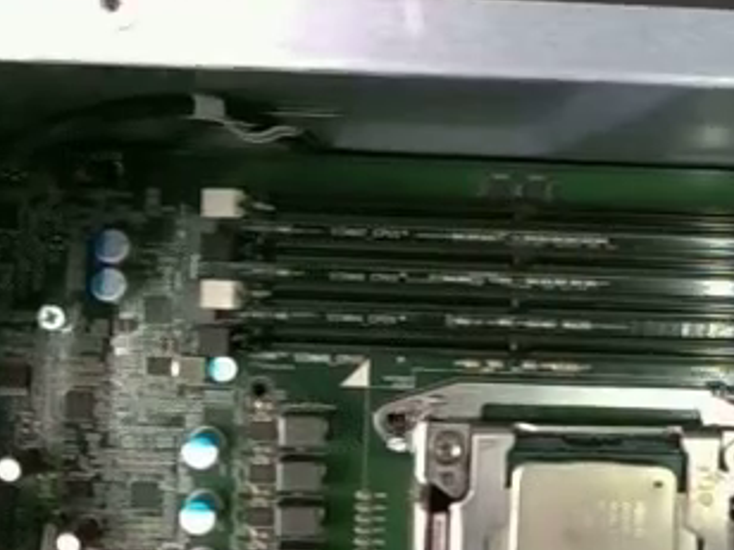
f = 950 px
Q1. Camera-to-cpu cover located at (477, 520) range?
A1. 22.1 cm.

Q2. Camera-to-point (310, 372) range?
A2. 22.7 cm.

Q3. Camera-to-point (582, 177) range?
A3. 22.6 cm.

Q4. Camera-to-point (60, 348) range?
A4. 22.6 cm.

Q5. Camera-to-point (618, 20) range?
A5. 7.8 cm.

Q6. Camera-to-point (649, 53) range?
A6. 7.8 cm.

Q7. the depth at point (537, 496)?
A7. 22.1 cm.

